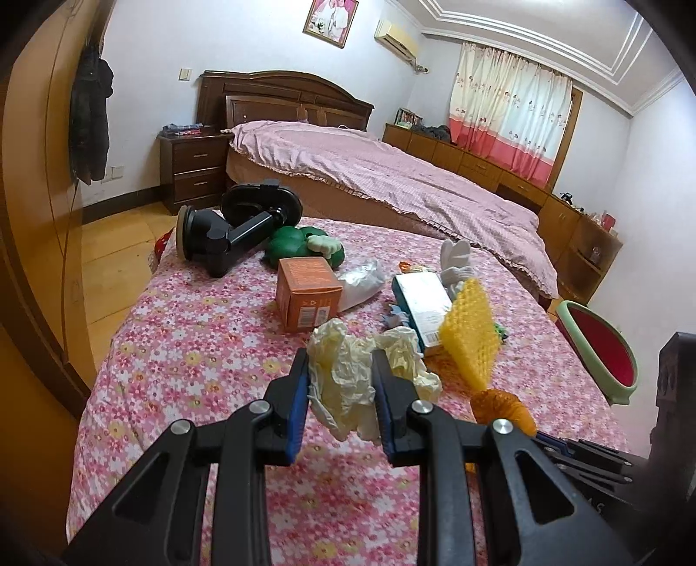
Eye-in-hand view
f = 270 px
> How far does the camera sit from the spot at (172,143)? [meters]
About 1.163 meters.
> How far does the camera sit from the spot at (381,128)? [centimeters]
I'd estimate 312.9 centimeters.
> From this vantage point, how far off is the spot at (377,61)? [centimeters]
Roughly 230.0 centimeters.
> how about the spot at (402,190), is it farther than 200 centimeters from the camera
no
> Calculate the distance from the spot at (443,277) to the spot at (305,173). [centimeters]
About 107.1 centimeters apart.
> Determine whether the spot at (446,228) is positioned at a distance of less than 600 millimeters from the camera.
no
